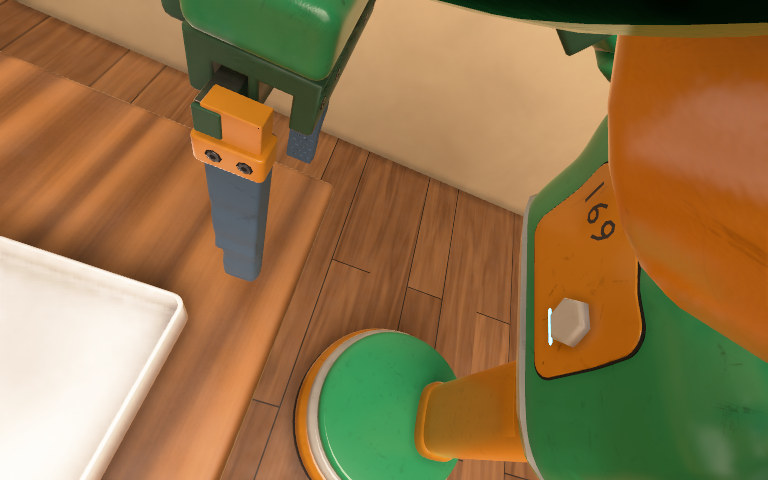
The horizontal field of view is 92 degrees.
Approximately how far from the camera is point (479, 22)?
0.97 metres

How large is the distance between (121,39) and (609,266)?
64.35 inches

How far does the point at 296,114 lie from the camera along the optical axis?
11.0 cm

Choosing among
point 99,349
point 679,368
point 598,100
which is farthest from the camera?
point 598,100

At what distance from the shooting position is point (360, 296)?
3.742 feet

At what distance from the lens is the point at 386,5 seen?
0.99 meters

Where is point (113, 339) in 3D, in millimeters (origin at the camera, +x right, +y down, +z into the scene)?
(-188, 69, 256)

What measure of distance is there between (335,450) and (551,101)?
43.11 inches

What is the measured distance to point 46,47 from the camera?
1192 mm

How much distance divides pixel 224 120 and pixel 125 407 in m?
0.21

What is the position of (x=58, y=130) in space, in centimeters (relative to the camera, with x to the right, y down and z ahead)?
(-27.9, -9.4, 31.6)

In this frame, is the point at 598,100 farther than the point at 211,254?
Yes

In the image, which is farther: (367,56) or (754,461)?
(367,56)

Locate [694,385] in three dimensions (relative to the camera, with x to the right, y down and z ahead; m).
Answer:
(0.124, 0.058, 0.148)

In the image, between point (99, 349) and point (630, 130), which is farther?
point (99, 349)

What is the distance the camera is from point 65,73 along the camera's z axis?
1.17 m

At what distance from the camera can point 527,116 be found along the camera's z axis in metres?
1.17

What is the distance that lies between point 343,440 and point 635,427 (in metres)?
0.71

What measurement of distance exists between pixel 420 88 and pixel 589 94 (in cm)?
49.2

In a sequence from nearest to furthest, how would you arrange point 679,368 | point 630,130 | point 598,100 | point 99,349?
point 630,130
point 679,368
point 99,349
point 598,100

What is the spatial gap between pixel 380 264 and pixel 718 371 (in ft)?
3.56

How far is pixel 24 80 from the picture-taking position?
1.073 feet

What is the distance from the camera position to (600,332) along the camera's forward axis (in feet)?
0.68
